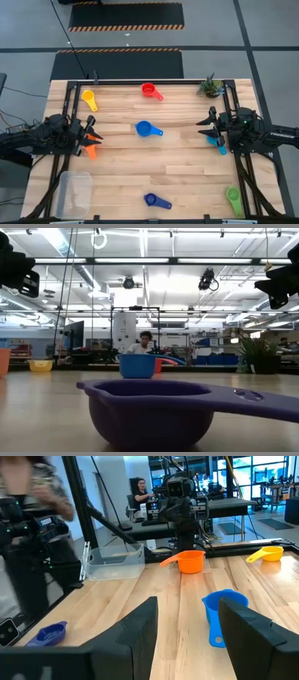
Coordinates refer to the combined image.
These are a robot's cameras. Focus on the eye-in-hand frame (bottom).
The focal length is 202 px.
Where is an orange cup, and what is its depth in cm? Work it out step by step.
Location: (188, 560)
Endpoints: (161, 562), (203, 562)
Size in the image = 203 − 161 = 42 px
Physical size ≈ 13.0 cm
Depth = focal length × physical size / size in the image = 202 × 13.0 / 42 = 62.5 cm
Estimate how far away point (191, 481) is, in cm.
57.9
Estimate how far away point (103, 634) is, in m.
0.064
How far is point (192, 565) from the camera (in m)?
0.620
